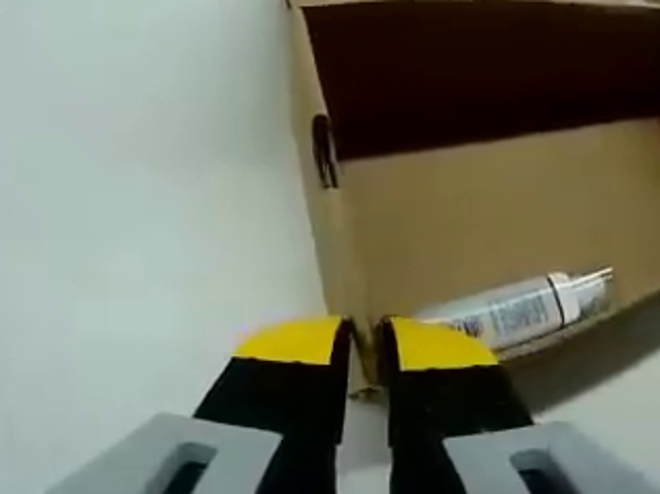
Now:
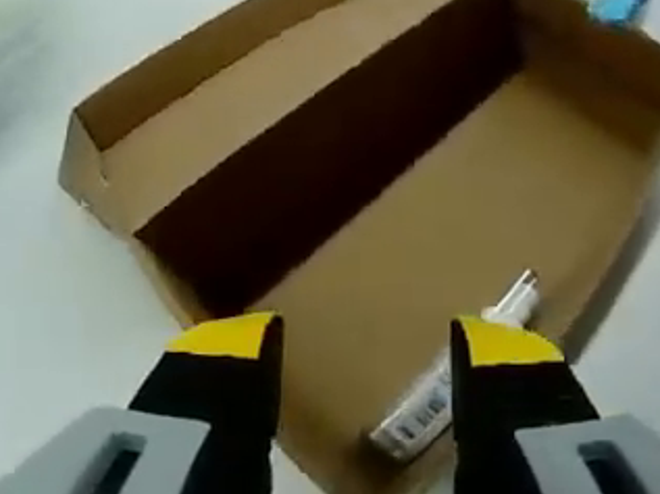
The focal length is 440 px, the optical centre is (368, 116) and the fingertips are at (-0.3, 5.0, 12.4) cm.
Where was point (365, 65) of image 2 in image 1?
[553, 7]
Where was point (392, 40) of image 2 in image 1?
[580, 4]
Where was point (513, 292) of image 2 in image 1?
[590, 277]
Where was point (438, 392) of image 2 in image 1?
[475, 320]
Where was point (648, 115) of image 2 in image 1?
out of view
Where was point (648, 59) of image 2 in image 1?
out of view
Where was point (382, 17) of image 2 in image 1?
out of view
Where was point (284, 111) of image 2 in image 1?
out of view
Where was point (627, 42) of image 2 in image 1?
out of view
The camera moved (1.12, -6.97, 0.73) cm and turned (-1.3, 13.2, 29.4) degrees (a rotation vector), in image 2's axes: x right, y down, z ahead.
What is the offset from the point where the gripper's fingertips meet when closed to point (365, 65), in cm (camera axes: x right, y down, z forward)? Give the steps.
Same point in image 1: (553, 7)
Lens distortion: too large to triangulate
Estimated depth ≈ 23.2 cm
Right of the camera = (x - centre x) * depth / focal length = (365 - 368) * 23.2 / 440 = -0.2 cm
Down from the camera = (y - centre y) * depth / focal length = (65 - 116) * 23.2 / 440 = -2.7 cm
Offset = (right, down, depth) - fingertips = (-0.2, -2.7, 23.2) - (-0.3, 5.0, 12.4) = (0.1, -7.7, 10.8) cm
If I closed now, would that point be between the fingertips? no
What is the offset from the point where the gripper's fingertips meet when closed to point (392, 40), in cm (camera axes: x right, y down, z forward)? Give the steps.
Same point in image 1: (580, 4)
Lens distortion: too large to triangulate
Estimated depth ≈ 23.9 cm
Right of the camera = (x - centre x) * depth / focal length = (392 - 368) * 23.9 / 440 = 1.3 cm
Down from the camera = (y - centre y) * depth / focal length = (40 - 116) * 23.9 / 440 = -4.1 cm
Offset = (right, down, depth) - fingertips = (1.3, -4.1, 23.9) - (-0.3, 5.0, 12.4) = (1.6, -9.1, 11.5) cm
If I closed now, would that point be between the fingertips? no
